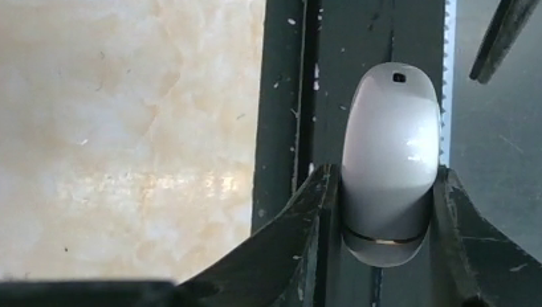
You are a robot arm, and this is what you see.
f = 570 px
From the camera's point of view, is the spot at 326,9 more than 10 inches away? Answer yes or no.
Yes.
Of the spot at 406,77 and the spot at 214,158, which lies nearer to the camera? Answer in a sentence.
The nearer to the camera, of the spot at 406,77 and the spot at 214,158, is the spot at 406,77.
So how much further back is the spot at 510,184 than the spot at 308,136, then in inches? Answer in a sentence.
The depth of the spot at 510,184 minus the depth of the spot at 308,136 comes out to 4 inches.
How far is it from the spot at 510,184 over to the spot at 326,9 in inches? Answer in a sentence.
The Euclidean distance from the spot at 510,184 to the spot at 326,9 measures 9 inches.
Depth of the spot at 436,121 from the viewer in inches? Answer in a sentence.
From the lens, the spot at 436,121 is about 5 inches away.
